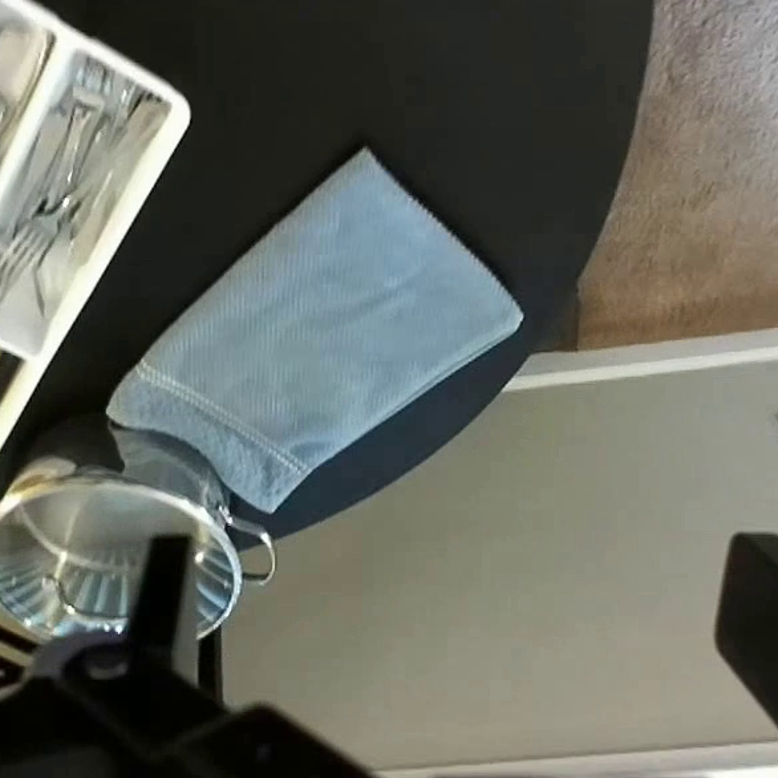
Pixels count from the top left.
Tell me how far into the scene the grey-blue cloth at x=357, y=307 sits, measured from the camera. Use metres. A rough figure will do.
Approx. 0.84 m.
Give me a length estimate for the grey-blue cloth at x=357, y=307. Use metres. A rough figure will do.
Approx. 0.31 m.
